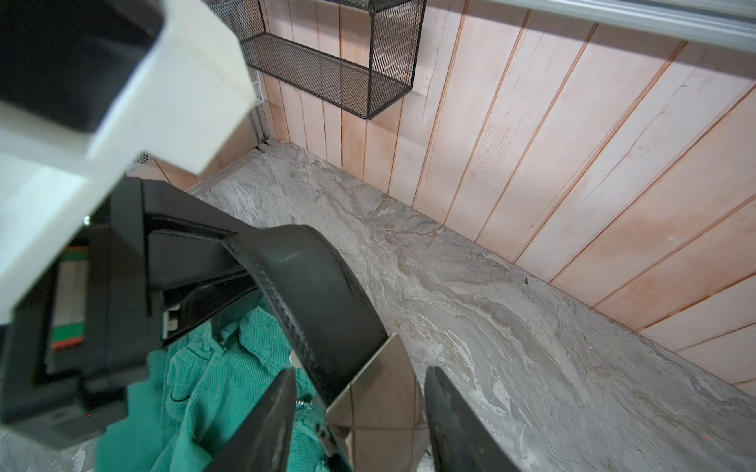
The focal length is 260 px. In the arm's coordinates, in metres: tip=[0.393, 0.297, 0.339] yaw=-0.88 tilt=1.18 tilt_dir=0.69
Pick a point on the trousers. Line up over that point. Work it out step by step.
Trousers: pixel (195, 388)
Going straight down, the gripper lands at: (363, 451)
Offset right in the picture ≈ -0.221 m
Offset up in the picture ≈ 0.058 m
Picture right, in the arm's axes = (cos(yaw), sin(yaw)) = (cos(-0.88), sin(-0.88)) = (0.637, -0.771)
Picture up, in the arm's axes = (-sin(yaw), cos(yaw)) = (0.771, 0.637)
Move = offset right × picture right + offset up × picture up = -0.221 × (0.637, -0.771) + 0.058 × (0.771, 0.637) = (-0.096, 0.207) m
Target = tip + move = (0.393, 0.297) + (-0.096, 0.207) = (0.297, 0.504) m
Distance to move = √((-0.096)² + 0.207²) = 0.228 m
Lined up to begin with (within 0.02 m)? 0.228 ≥ 0.02, so no
